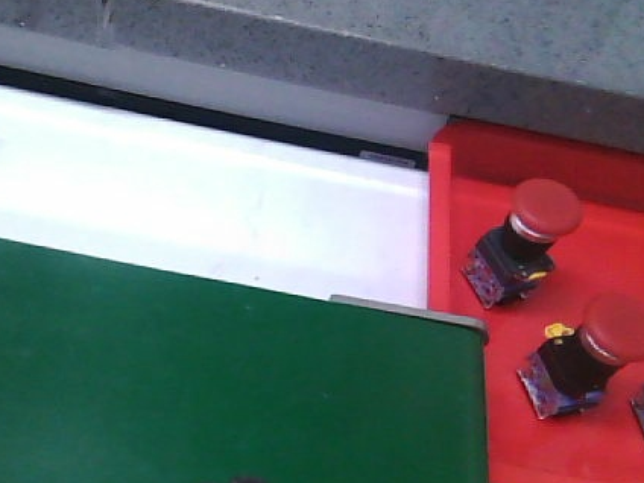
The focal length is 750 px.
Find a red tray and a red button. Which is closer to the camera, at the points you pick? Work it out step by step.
Red tray: pixel (641, 242), depth: about 49.2 cm
Red button: pixel (547, 204), depth: about 39.4 cm
Depths: 39.4 < 49.2
Answer: red button
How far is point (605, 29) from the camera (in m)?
0.46
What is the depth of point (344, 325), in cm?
35.2
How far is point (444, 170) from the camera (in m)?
0.47
